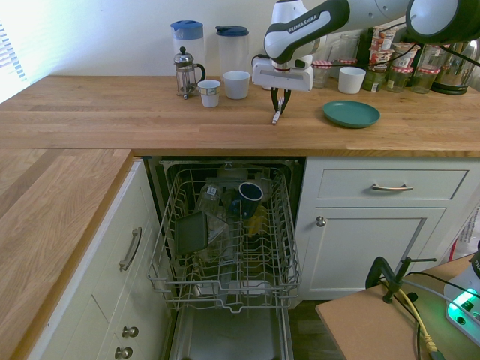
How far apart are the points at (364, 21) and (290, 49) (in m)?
0.18
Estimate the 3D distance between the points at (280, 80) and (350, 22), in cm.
35.4
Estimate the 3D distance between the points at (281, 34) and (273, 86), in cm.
26.4
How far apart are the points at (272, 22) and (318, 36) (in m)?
0.23
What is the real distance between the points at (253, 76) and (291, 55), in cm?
24.8
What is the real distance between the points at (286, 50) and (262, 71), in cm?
23.2
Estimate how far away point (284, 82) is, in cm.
96.1
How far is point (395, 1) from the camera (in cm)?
55.3
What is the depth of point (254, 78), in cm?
99.3
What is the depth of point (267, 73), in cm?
96.7
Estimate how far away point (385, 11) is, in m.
0.58
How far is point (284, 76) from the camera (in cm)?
95.0
